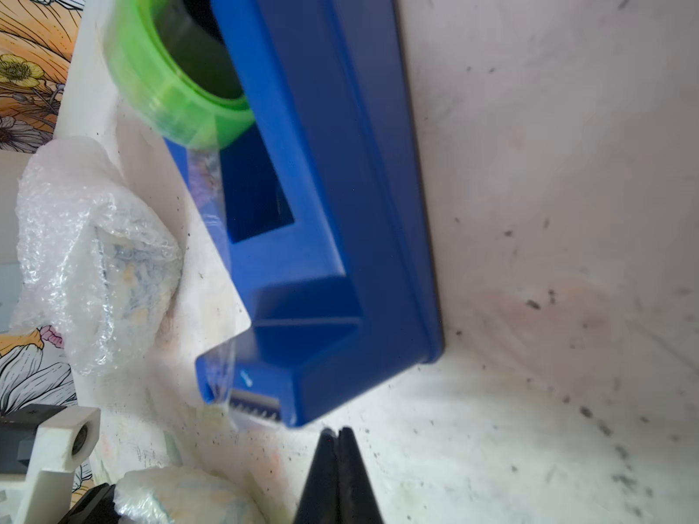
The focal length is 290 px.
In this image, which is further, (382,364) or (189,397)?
(189,397)

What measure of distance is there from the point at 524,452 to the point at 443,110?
0.358 feet

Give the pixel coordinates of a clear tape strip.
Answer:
(213, 203)

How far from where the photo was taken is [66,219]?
0.17m

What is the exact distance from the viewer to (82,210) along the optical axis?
6.46 inches

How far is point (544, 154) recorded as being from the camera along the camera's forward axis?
0.09m

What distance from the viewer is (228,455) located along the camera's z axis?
8.85 inches

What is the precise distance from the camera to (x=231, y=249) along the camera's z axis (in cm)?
9.4

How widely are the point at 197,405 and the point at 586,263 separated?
28.3 centimetres

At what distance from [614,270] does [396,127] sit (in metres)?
0.07

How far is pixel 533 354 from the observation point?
0.307ft

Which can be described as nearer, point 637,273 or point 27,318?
point 637,273

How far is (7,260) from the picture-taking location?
332 millimetres

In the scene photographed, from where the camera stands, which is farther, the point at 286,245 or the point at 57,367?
the point at 57,367

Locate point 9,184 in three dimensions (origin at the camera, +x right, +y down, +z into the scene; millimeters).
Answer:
(-435, -92, 359)

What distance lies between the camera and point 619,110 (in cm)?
7.6

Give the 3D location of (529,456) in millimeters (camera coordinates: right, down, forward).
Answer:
(59, 59, 97)

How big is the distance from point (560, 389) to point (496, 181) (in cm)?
6.2
